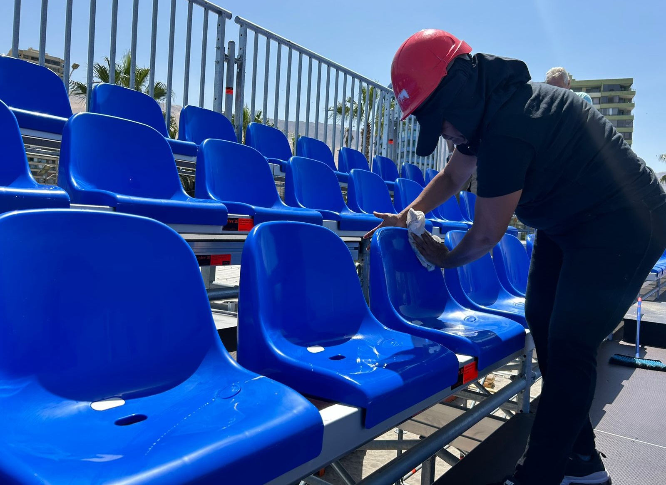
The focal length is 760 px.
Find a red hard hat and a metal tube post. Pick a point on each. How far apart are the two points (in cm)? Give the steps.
Red hard hat: pixel (423, 66), depth ~ 186.3 cm
Metal tube post: pixel (240, 78), depth ~ 482.5 cm
Difference in the image plane ~ 100.7 cm
Depth difference = 482.5 - 186.3 = 296.2 cm
Straight-line distance = sqrt(difference in the image plane**2 + depth difference**2) = sqrt(100.7**2 + 296.2**2) = 312.8 cm
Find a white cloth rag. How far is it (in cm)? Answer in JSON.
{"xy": [419, 230], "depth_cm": 229.0}
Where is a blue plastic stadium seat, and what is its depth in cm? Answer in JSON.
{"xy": [327, 326], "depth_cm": 196.4}
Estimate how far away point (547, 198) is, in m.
1.92
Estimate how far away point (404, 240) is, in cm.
236.4
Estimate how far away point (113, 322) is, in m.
1.58
